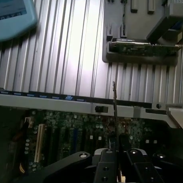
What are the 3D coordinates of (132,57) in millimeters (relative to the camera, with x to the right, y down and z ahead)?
(106, -86, 397)

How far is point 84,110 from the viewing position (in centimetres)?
23.9

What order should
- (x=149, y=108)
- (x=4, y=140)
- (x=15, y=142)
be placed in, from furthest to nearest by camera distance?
(x=15, y=142)
(x=4, y=140)
(x=149, y=108)

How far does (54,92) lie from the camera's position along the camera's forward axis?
0.407 metres

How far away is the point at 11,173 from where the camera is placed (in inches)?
13.53

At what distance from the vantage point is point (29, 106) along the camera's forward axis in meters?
0.238

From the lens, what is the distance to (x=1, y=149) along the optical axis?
29.9 cm

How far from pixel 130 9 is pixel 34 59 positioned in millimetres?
287

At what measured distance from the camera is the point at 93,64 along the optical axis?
0.416 m

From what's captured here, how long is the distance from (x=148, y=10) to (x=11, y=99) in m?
0.397

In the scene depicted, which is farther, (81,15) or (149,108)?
(81,15)

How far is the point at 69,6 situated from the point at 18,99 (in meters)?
0.313

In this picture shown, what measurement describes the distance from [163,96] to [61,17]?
13.58 inches

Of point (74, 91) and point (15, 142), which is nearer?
point (15, 142)

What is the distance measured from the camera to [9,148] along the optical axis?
1.068ft

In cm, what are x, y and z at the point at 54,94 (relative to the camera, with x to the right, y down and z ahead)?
(-9.2, 0.9, 39.8)

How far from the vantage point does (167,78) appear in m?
0.412
